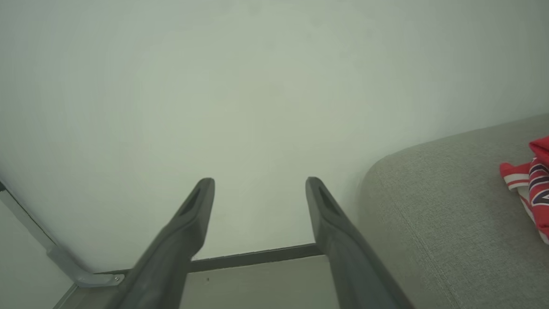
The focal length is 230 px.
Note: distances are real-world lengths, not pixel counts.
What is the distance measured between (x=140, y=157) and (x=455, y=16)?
0.710 metres

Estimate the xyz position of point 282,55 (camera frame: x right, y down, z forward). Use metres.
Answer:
(0.016, -0.184, 0.449)

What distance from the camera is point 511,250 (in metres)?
0.208

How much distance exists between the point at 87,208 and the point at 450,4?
100.1 centimetres

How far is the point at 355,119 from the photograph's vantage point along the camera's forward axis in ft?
1.635

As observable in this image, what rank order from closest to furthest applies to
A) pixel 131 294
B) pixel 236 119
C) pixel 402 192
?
pixel 131 294 < pixel 402 192 < pixel 236 119

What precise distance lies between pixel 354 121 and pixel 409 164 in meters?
0.146

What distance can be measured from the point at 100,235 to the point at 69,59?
55.1 cm

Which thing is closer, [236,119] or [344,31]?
[344,31]

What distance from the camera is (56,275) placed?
71.5cm

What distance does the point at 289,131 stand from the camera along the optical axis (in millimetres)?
522

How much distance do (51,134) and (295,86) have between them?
2.068 ft

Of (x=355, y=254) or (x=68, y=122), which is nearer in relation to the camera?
(x=355, y=254)

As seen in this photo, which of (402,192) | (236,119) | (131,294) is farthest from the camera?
(236,119)

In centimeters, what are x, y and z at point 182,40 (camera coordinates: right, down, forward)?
(-17.0, -21.3, 44.7)

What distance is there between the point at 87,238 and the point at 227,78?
741 mm

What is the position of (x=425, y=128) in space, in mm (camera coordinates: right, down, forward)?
(320, -55, 494)

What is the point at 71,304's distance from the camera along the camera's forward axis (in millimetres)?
726

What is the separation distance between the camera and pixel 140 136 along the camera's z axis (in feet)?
1.824

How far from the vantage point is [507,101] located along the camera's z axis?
17.75 inches

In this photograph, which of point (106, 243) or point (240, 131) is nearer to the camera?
point (240, 131)

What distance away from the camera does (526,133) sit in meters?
0.363

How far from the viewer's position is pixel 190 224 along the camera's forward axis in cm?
8.3
